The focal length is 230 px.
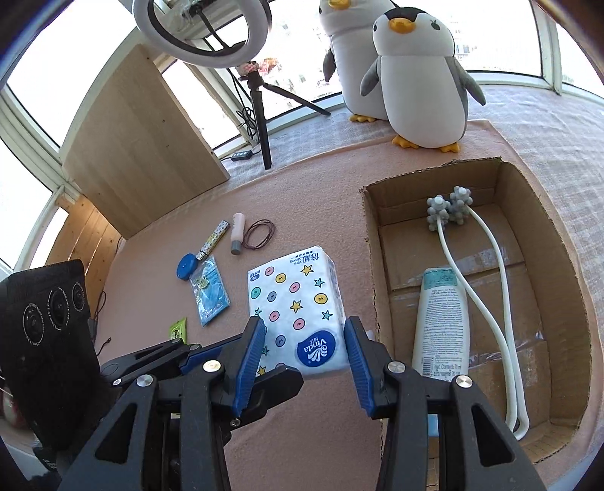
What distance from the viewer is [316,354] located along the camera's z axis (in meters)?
0.110

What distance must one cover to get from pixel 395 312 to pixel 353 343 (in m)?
0.122

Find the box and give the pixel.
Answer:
[559, 302]

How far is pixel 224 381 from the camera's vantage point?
73 millimetres

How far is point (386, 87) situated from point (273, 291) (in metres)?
0.292

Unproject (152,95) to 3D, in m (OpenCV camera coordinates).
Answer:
(-0.316, -0.348, 0.315)

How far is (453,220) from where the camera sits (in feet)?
0.693

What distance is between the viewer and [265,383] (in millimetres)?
93

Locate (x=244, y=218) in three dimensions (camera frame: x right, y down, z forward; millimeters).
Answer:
(-96, -70, 366)

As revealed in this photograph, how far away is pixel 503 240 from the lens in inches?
6.88

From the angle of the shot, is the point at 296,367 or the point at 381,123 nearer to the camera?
the point at 296,367

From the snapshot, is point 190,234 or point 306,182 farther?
point 190,234

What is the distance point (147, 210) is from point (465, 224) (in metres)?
0.746

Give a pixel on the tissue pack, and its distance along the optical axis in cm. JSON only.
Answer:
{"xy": [298, 310], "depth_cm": 12.4}

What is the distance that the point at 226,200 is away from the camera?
1.440 ft

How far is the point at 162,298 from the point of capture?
39.2 centimetres

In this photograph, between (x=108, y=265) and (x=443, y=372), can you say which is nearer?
(x=443, y=372)

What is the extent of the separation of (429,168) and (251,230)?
0.267m

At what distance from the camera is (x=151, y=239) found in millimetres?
554
